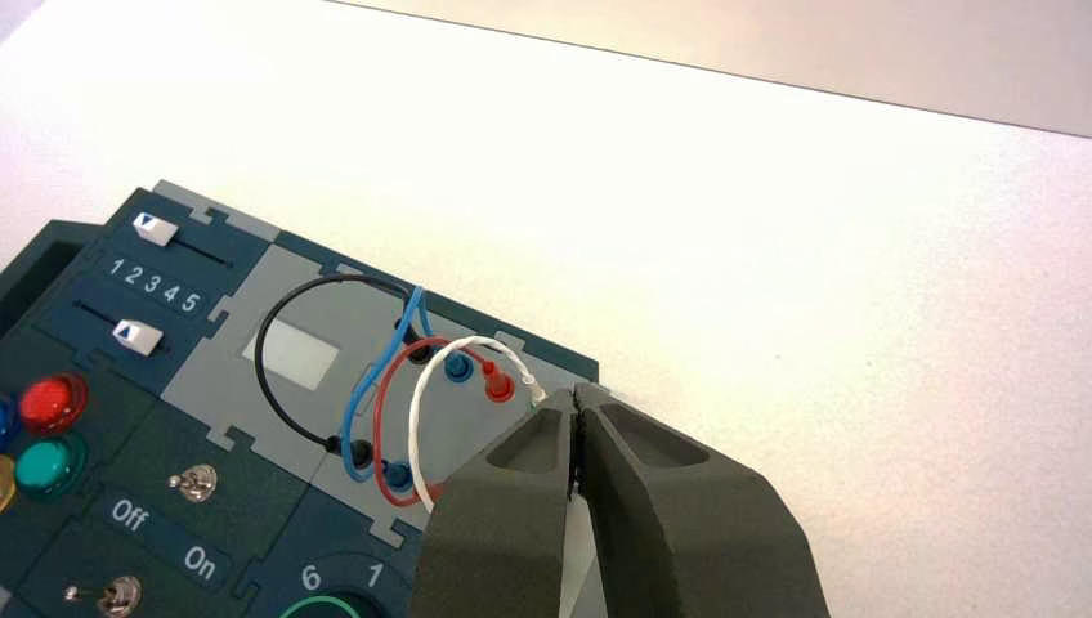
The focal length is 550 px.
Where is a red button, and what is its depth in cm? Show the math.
Pixel: (54, 398)
Edge pixels: (53, 376), (53, 434)
Size in the image = 434 - 376 = 58 px
Actual size ≈ 2.9 cm
Distance from the camera = focal length · actual size / size in the image = 550 · 2.9 / 58 = 27.5 cm
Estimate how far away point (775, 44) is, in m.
0.420
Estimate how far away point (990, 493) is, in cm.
30.0
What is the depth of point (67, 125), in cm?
49.4
